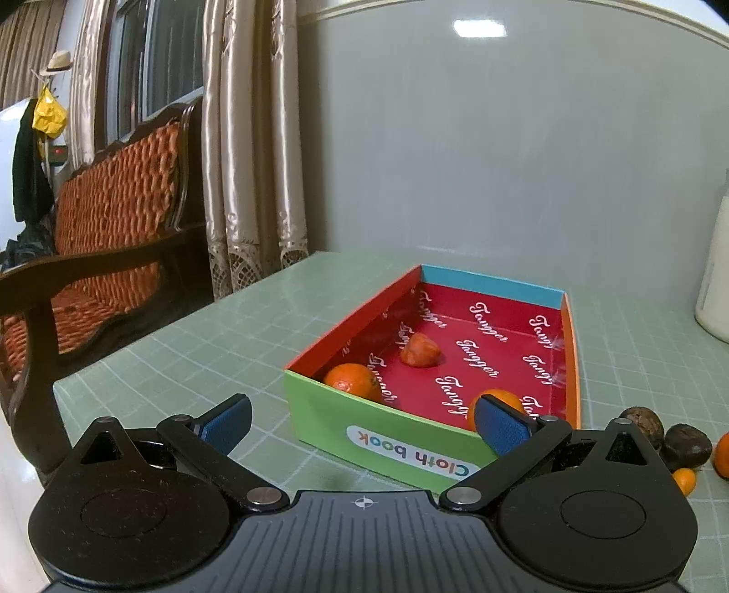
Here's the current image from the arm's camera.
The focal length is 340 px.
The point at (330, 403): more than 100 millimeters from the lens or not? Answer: Yes
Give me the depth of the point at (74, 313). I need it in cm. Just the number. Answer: 78.4
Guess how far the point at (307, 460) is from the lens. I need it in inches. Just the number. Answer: 7.7
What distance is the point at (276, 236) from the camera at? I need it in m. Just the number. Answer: 0.673
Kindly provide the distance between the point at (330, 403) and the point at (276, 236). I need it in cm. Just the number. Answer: 56.2
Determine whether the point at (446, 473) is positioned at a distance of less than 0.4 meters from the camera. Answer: Yes
